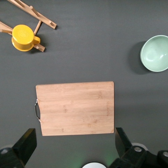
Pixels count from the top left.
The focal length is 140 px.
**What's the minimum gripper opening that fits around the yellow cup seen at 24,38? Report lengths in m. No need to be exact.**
0.10m

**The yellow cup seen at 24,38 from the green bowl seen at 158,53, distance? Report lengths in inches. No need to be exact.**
20in

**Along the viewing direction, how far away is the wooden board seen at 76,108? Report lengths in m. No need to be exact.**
0.59m

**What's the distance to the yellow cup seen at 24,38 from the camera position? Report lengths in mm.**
449mm

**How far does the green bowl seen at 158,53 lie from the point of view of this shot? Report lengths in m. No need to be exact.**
0.55m

